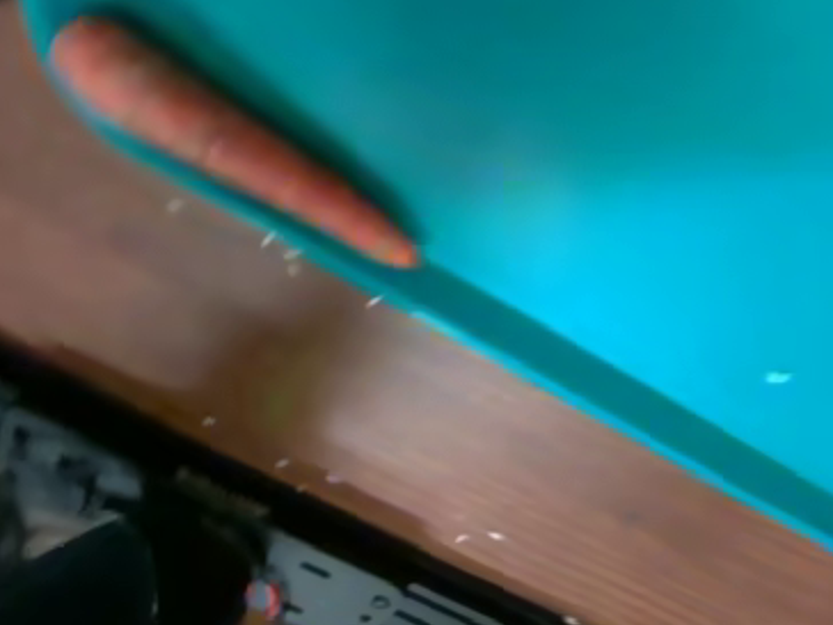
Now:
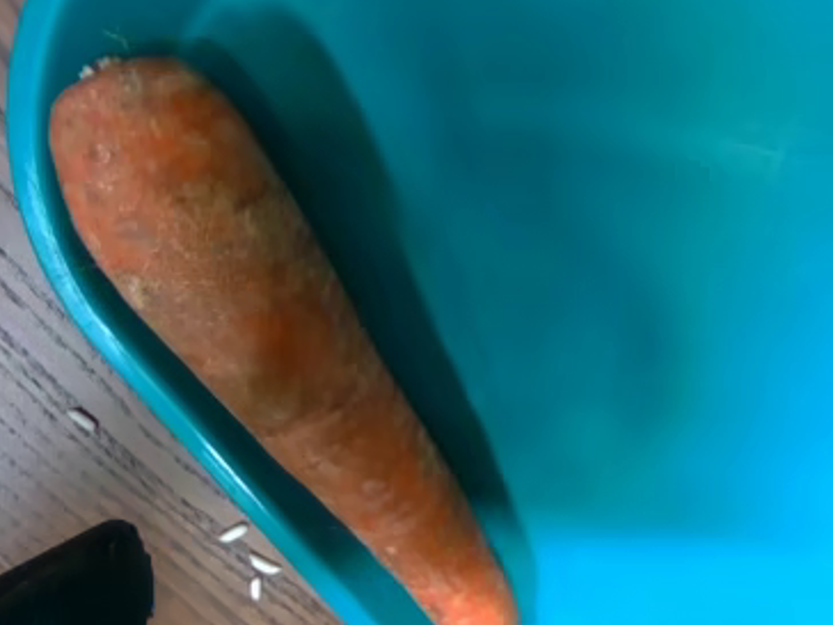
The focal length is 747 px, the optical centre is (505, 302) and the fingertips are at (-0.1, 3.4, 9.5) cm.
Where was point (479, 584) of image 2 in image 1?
[350, 211]
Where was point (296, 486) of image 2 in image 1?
[245, 189]
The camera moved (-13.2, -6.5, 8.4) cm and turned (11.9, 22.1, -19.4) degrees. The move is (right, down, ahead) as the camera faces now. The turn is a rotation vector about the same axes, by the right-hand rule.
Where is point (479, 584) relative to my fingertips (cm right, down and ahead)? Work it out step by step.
Same point in image 1: (350, 211)
Lens distortion: small
With the camera's turn undone = (350, 211) rotated by (-11.9, -22.1, 19.4) degrees = (35, 256)
Disparity in x = 35 - 479 = -444 px
Pixels from centre = 35 - 505 = -470 px
Depth = (focal length * move right - pixels from centre * move ahead) / disparity = (747 * (-13.2) - (-470) * 8.4) / (-444) = (-9860.4 - (-3948)) / (-444) = -5912.4 / (-444) = 13.3 cm
Right of the camera = (x - centre x) * depth / focal length = (479 - 505) * 13.3 / 747 = -0.5 cm
Down from the camera = (y - centre y) * depth / focal length = (584 - 302) * 13.3 / 747 = 5.0 cm
From the fingertips = (right, down, depth) - fingertips = (-0.5, 5.0, 13.3) - (-0.1, 3.4, 9.5) = (-0.4, 1.6, 3.8) cm
Between the fingers? no
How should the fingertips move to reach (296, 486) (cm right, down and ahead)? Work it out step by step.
Same point in image 1: (245, 189)
Lens distortion: small
With the camera's turn undone = (245, 189) rotated by (-11.9, -22.1, 19.4) degrees = (-90, 184)
Disparity in x = -90 - 296 = -386 px
Pixels from centre = -90 - 505 = -595 px
Depth = (focal length * move right - pixels from centre * move ahead) / disparity = (747 * (-13.2) - (-595) * 8.4) / (-386) = (-9860.4 - (-4998)) / (-386) = -4862.4 / (-386) = 12.6 cm
Right of the camera = (x - centre x) * depth / focal length = (296 - 505) * 12.6 / 747 = -3.5 cm
Down from the camera = (y - centre y) * depth / focal length = (486 - 302) * 12.6 / 747 = 3.1 cm
From the fingertips = (right, down, depth) - fingertips = (-3.5, 3.1, 12.6) - (-0.1, 3.4, 9.5) = (-3.4, -0.3, 3.1) cm
Between the fingers? no
